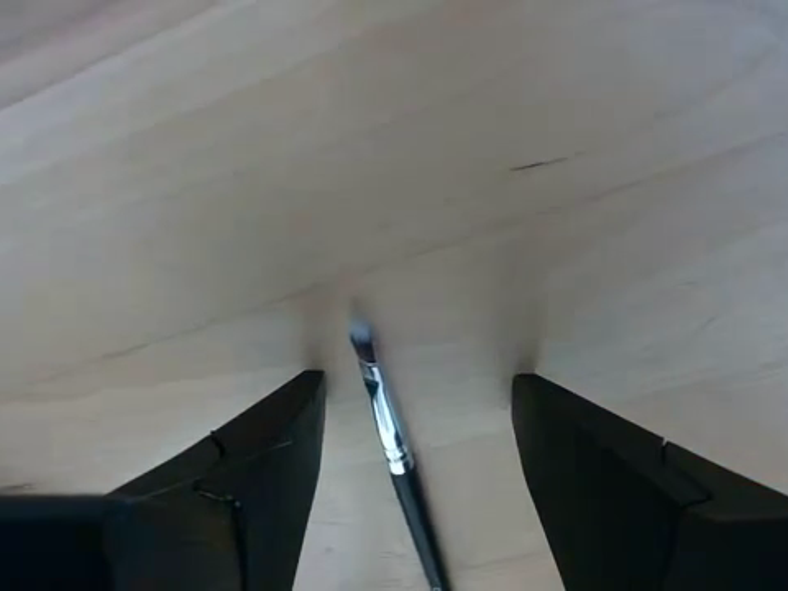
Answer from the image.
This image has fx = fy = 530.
what correction lines the end effector up with the brush seen at <389, 444>? horizontal and vertical
Answer: 6 millimeters to the left, 6 millimeters down.
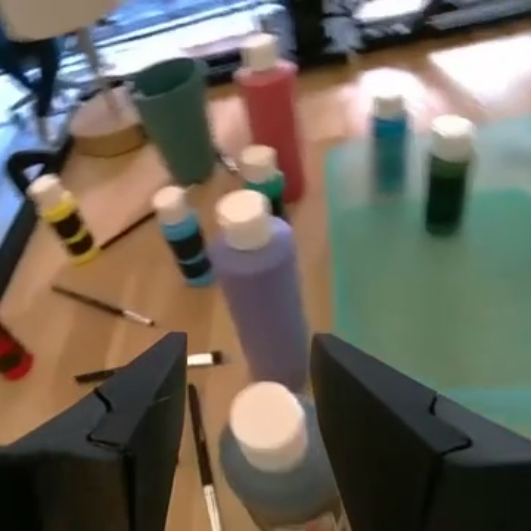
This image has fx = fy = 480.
what correction lines the end effector up with the grey bottle seen at <272, 441>? horizontal and vertical
A. 14 millimeters to the right, 59 millimeters down
B. 14 millimeters to the right, 59 millimeters up
Answer: A
